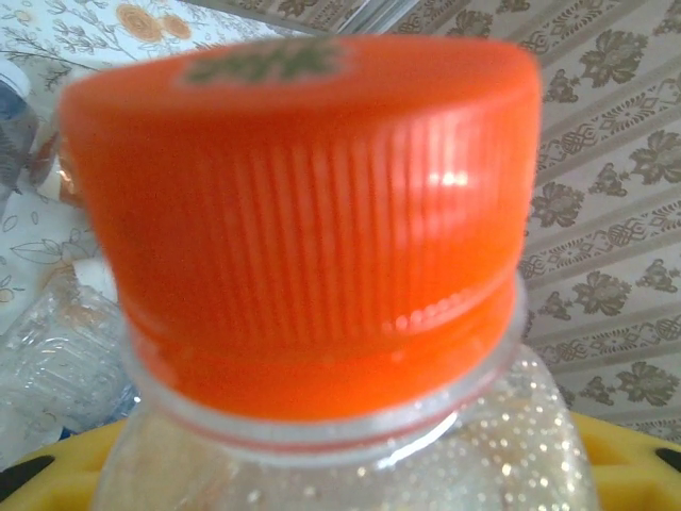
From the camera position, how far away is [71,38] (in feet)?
1.07

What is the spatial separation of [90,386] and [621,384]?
65.8 cm

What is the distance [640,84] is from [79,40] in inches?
23.65

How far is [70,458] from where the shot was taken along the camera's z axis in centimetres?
6.3

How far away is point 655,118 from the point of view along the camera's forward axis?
0.50 metres

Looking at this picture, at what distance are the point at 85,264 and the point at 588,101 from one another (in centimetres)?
59.2

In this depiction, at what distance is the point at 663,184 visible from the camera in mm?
508

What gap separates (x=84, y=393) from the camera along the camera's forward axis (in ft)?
0.75

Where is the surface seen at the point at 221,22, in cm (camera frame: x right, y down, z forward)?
(-13.8, -26.4, 46.5)

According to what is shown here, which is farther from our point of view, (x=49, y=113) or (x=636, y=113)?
(x=636, y=113)

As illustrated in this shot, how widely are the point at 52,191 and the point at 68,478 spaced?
0.24 m

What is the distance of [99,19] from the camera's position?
0.35 m

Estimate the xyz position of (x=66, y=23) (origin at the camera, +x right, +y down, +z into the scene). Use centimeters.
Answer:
(-22.3, -18.6, 32.9)

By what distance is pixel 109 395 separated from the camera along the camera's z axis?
21.7 centimetres

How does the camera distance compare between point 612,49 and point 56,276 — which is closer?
point 56,276

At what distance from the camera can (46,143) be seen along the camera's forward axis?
24.5cm

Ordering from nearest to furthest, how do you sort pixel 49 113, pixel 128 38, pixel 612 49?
pixel 49 113 < pixel 128 38 < pixel 612 49

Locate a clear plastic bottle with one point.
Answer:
[318, 192]
